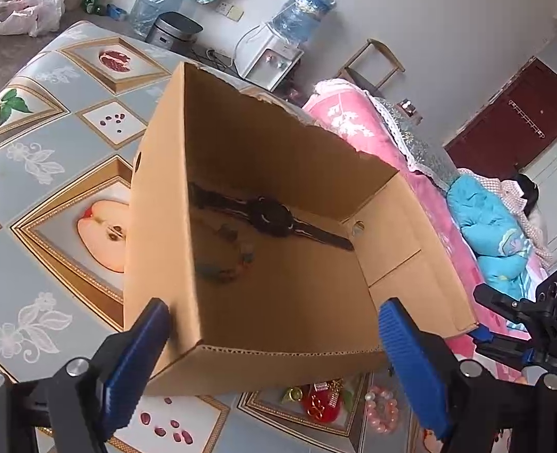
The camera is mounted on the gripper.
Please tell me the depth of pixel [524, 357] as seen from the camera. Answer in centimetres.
24.4cm.
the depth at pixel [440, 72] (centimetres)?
220.2cm.
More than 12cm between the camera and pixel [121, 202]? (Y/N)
Y.
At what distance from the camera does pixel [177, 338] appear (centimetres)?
11.6cm.
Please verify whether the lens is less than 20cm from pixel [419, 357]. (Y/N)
Y.
